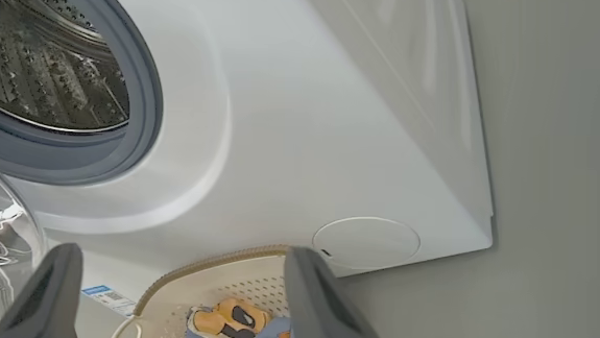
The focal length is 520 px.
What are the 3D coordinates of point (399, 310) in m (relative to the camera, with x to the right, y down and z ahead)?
(0.105, 0.156, 0.608)

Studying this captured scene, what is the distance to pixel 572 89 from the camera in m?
0.671

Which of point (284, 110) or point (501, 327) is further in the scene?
point (501, 327)

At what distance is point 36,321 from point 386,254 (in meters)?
0.536

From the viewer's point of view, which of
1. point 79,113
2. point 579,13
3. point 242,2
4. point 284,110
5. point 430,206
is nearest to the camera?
point 242,2

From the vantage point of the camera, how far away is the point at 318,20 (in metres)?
0.372

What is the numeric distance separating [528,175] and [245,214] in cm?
30.9

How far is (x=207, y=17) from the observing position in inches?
14.54

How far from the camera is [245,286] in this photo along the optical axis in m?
0.638

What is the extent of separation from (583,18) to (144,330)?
0.670 meters

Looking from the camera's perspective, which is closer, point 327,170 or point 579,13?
point 327,170

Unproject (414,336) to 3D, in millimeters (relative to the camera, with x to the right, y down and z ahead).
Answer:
(116, 176, 580)

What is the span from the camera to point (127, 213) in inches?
23.78

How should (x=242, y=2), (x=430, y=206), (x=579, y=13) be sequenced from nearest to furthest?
(x=242, y=2)
(x=430, y=206)
(x=579, y=13)

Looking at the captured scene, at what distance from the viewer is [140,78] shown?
1.439 feet

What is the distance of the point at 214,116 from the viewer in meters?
0.465

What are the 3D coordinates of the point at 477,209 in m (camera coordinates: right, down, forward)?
(0.165, 0.039, 0.550)

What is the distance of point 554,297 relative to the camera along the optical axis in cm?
53.4

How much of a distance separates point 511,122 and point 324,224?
10.89 inches

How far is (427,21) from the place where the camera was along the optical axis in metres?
0.625

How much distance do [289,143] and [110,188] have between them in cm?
24.1

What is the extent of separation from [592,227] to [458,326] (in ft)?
0.501

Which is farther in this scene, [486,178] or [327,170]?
[486,178]
